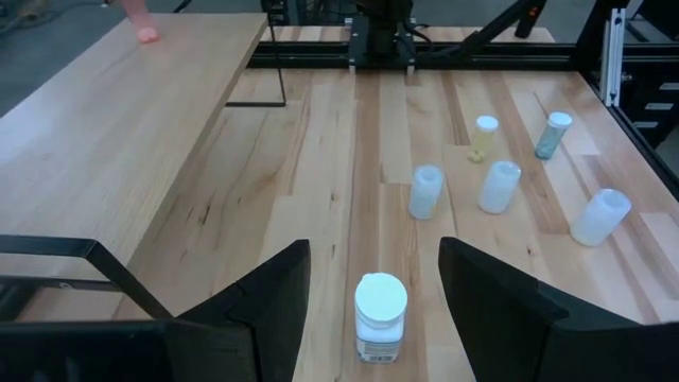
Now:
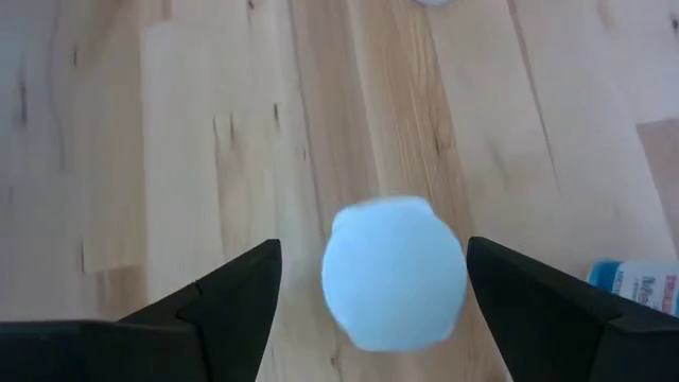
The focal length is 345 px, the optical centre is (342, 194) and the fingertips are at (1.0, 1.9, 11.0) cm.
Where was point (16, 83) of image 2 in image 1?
[206, 204]
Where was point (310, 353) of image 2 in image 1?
[324, 375]
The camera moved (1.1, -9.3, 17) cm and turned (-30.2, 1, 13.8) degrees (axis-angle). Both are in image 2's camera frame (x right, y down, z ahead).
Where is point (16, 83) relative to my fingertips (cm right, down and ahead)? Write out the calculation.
Same point in image 1: (206, 204)
Lens distortion: small
Without the rotation = (206, 204) rotated by (30.2, -1, -13.8) degrees = (167, 48)
Disparity in x = 167 - 16 = 151 px
Pixels from centre = 167 - 342 = -175 px
Depth = (focal length * move right - pixels from centre * move ahead) / disparity = (345 * 1.1 - (-175) * 17) / 151 = (379.5 - (-2975)) / 151 = 3354.5 / 151 = 22.2 cm
Right of the camera ~ -21.3 cm
Down from the camera ~ -7.3 cm
Offset = (right, down, depth) - fingertips = (-21.3, -7.3, 22.2) - (1.0, 1.9, 11.0) = (-22.3, -9.2, 11.2) cm
Would the fingertips close on that exact spot? no
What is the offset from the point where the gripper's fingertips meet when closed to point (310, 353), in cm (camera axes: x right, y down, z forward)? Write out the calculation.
Same point in image 1: (324, 375)
Lens distortion: small
Without the rotation = (324, 375) rotated by (30.2, -1, -13.8) degrees = (338, 180)
Disparity in y = 180 - 353 = -173 px
Pixels from centre = 180 - 194 = -14 px
Depth = (focal length * move down - pixels from centre * move ahead) / disparity = (345 * (-9.3) - (-14) * 17) / (-173) = (-3208.5 - (-238)) / (-173) = -2970.5 / (-173) = 17.2 cm
Right of the camera = (x - centre x) * depth / focal length = (310 - 342) * 17.2 / 345 = -1.6 cm
Down from the camera = (y - centre y) * depth / focal length = (353 - 194) * 17.2 / 345 = 7.9 cm
Offset = (right, down, depth) - fingertips = (-1.6, 7.9, 17.2) - (1.0, 1.9, 11.0) = (-2.6, 6.0, 6.2) cm
Would the fingertips close on that exact spot? no
